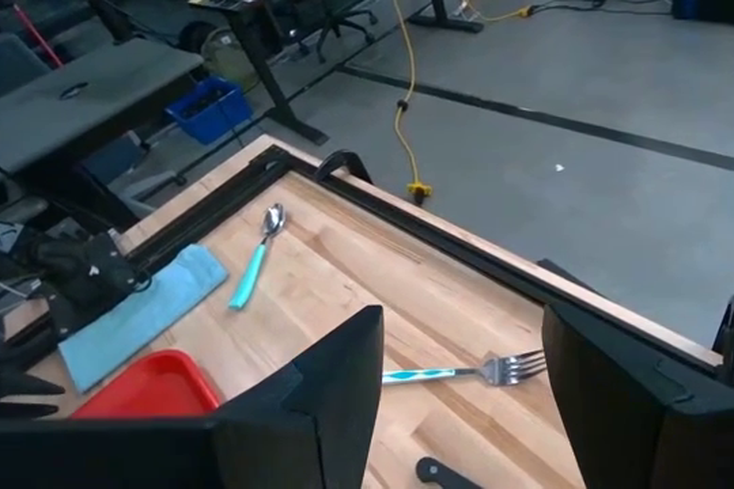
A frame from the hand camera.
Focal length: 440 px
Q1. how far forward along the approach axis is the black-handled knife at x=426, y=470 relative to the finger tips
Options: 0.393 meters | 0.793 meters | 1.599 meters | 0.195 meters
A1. 0.195 meters

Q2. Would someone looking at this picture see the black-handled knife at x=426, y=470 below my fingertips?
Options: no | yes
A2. yes

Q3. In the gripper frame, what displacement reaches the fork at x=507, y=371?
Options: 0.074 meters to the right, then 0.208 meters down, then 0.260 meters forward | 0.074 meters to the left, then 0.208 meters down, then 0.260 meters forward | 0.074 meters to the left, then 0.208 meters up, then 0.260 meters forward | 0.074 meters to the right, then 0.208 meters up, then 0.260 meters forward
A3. 0.074 meters to the right, then 0.208 meters down, then 0.260 meters forward

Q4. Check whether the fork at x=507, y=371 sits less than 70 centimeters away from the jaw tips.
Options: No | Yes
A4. Yes

